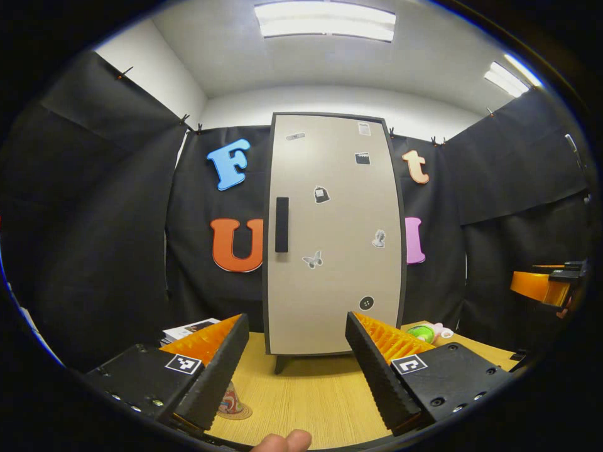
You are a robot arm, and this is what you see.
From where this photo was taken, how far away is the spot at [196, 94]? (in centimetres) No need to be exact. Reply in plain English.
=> The z-distance from the camera to the spot at [196, 94] is 147 cm.
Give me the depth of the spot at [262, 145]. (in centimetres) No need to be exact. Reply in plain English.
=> The z-distance from the camera to the spot at [262, 145] is 111 cm.
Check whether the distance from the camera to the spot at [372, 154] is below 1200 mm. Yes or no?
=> yes
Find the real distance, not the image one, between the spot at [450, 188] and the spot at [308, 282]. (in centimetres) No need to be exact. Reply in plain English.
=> The actual distance between the spot at [450, 188] and the spot at [308, 282] is close to 121 cm.
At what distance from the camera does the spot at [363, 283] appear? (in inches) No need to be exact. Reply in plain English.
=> From the viewpoint of this photo, the spot at [363, 283] is 19 in away.
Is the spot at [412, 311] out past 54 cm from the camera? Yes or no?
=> yes
